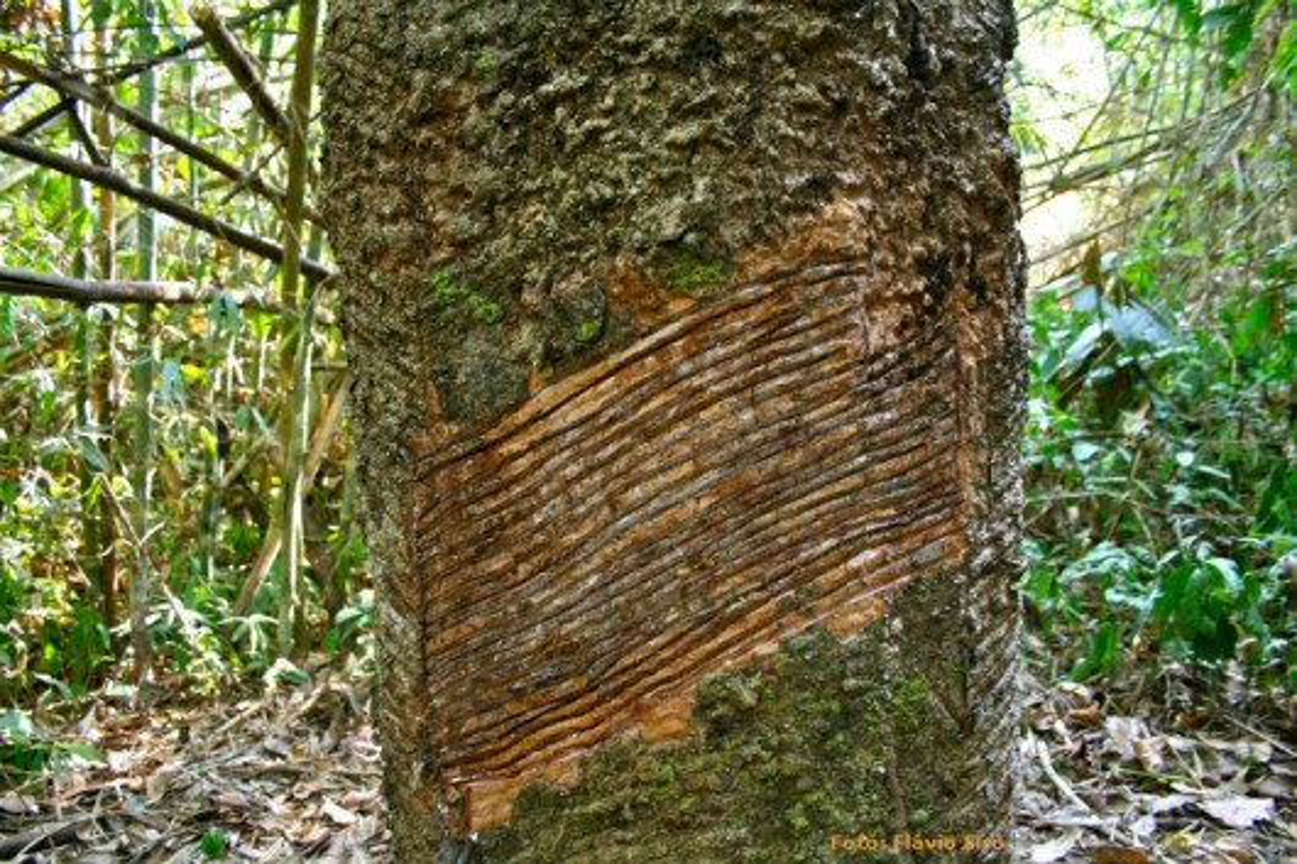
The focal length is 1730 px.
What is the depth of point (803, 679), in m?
1.36
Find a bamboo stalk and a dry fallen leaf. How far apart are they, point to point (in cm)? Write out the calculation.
Bamboo stalk: pixel (106, 351), depth ≈ 293.3 cm
Dry fallen leaf: pixel (1239, 811), depth ≈ 204.8 cm
Gap across the image ≈ 172.5 cm
Depth gap = 293.3 - 204.8 = 88.5 cm
Distance = √(gap across the image² + depth gap²) = √(172.5² + 88.5²) = 193.9 cm
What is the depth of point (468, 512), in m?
1.41
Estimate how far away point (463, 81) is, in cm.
136.4
